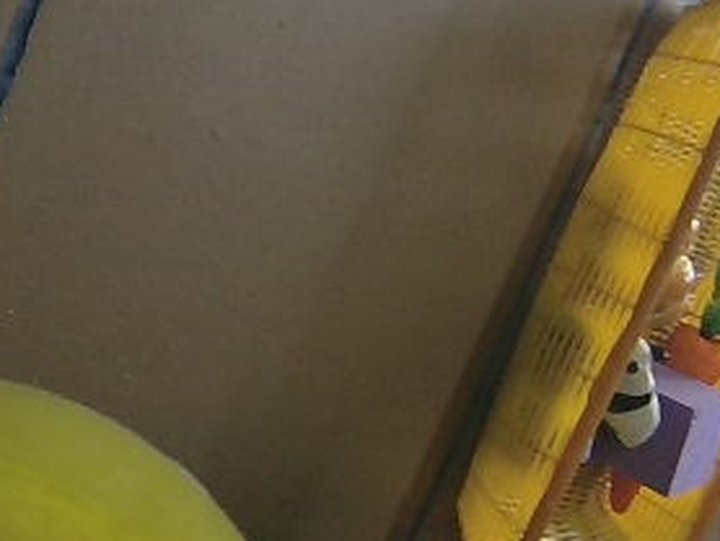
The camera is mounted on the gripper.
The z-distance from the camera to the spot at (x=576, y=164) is 27.3in.
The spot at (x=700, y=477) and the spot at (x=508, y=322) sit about 8.1in from each other.
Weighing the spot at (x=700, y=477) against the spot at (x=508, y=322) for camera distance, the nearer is the spot at (x=508, y=322).
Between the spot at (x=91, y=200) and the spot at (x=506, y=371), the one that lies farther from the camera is the spot at (x=506, y=371).
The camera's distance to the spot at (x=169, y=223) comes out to 18.2in.
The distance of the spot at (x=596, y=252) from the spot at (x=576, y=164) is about 2.0in.
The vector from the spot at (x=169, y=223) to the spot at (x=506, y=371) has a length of 12.5in.
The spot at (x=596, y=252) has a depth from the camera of 27.1in.
